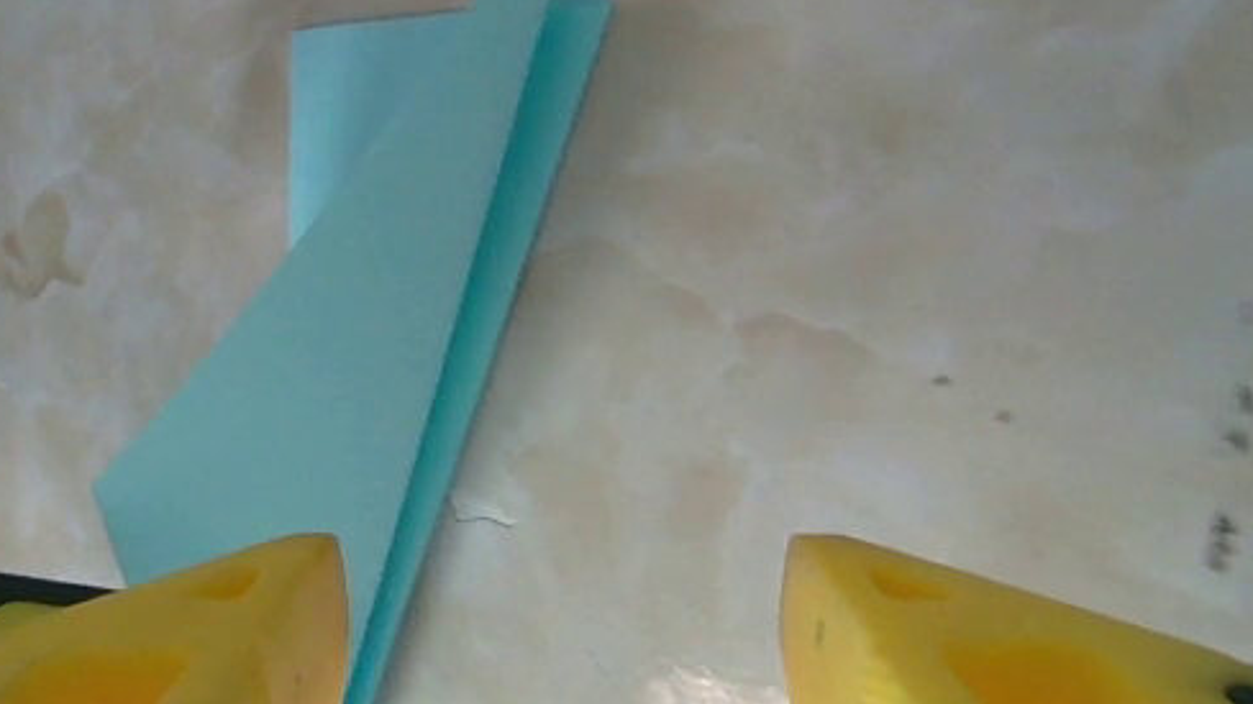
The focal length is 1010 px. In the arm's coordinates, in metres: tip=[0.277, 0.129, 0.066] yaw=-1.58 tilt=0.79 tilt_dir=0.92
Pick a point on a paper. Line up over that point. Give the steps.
Paper: at (321, 418)
Where the gripper would land: (826, 457)
Gap right in the picture ≈ -0.102 m
Gap up in the picture ≈ -0.008 m, after correcting for the viewing angle (in raw pixels, the point is above the landing spot)
Picture right, in the arm's axes = (cos(yaw), sin(yaw)) = (cos(-1.58), sin(-1.58)) = (-0.009, -1.000)
Picture up, in the arm's axes = (-sin(yaw), cos(yaw)) = (1.000, -0.009)
Move = gap right · picture right + gap up · picture up = -0.102 · (-0.009, -1.000) + (-0.008) · (1.000, -0.009) = (-0.007, 0.102) m
New position = tip + move = (0.277, 0.129) + (-0.007, 0.102) = (0.270, 0.231) m
Distance to move = √((-0.007)² + 0.102²) = 0.102 m
Already lined up (within 0.02 m)? 0.102 ≥ 0.02, so no
